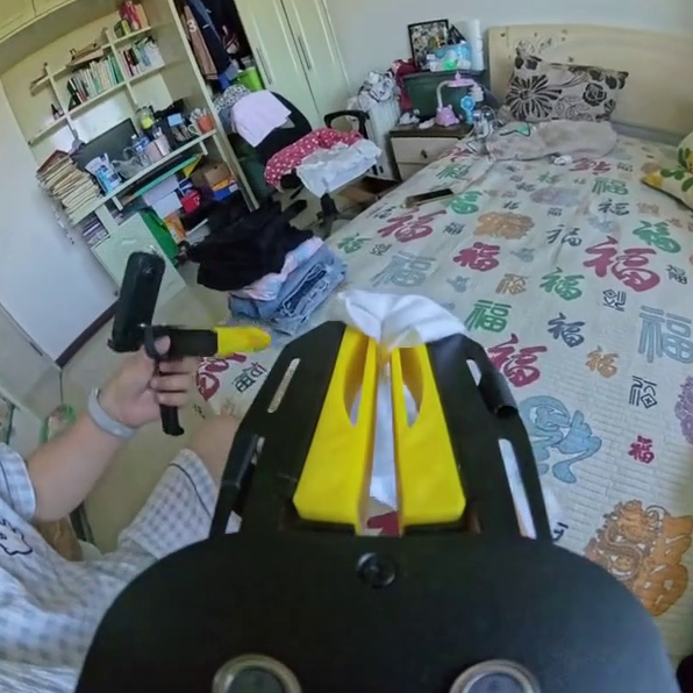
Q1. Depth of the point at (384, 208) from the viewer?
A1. From the lens, the point at (384, 208) is about 1.073 m away.

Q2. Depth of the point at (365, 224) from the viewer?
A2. From the lens, the point at (365, 224) is about 1.026 m away.

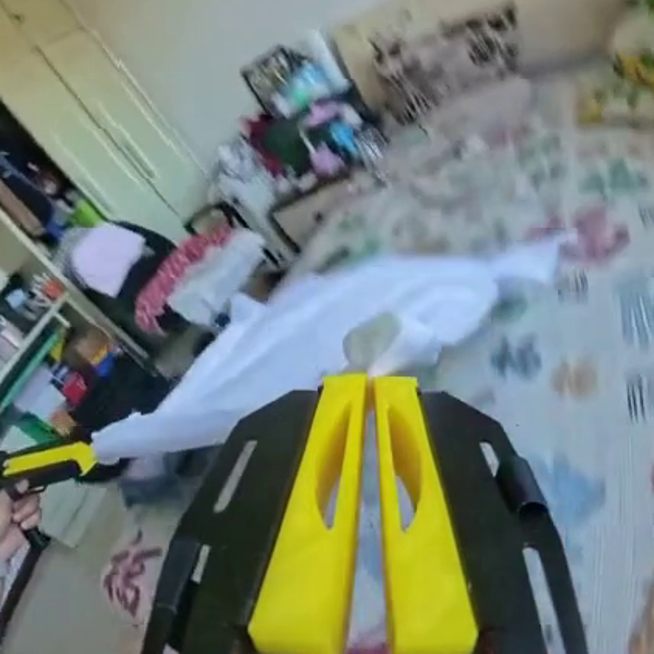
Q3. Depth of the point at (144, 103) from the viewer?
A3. From the lens, the point at (144, 103) is about 2.515 m away.

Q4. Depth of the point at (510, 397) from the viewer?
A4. From the lens, the point at (510, 397) is about 0.492 m away.

